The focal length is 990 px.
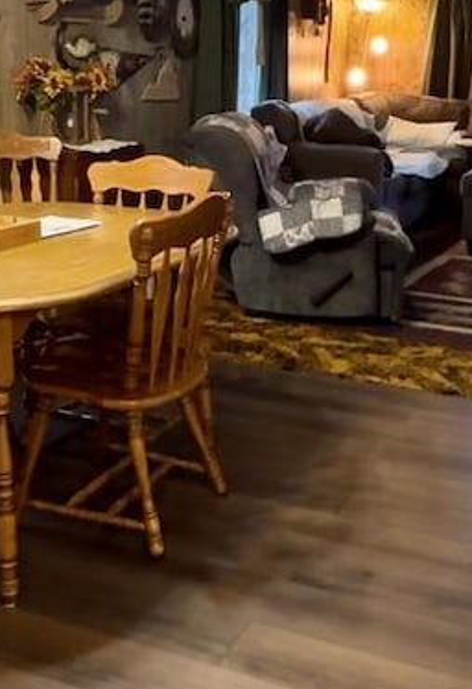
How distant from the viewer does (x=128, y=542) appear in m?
2.71

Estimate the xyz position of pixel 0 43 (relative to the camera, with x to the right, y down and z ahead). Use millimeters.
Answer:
(-1081, -1388, 4468)

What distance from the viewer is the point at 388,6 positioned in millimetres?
9405

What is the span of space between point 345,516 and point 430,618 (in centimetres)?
52

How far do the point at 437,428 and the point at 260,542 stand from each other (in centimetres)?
106

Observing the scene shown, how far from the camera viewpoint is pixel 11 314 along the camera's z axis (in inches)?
87.7

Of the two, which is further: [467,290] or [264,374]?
[467,290]

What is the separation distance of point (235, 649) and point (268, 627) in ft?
0.38

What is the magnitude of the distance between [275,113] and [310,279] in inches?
100

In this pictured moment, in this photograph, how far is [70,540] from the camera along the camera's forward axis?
2.71m

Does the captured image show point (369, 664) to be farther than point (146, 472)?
No

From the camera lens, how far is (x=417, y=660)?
7.28 ft

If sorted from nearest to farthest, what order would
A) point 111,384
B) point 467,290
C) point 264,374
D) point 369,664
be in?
point 369,664, point 111,384, point 264,374, point 467,290

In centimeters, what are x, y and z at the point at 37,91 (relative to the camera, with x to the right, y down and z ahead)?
(-91, -117, 449)

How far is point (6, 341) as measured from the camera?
90.3 inches

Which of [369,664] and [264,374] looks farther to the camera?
[264,374]

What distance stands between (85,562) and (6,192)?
2049 mm

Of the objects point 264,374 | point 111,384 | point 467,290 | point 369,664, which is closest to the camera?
point 369,664

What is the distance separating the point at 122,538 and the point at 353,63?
25.6ft

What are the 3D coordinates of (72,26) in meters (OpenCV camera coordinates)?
(-0.85, -1.65, 5.04)

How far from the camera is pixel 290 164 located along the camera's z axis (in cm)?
646

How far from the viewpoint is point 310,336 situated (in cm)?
453

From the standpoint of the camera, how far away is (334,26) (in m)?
9.40
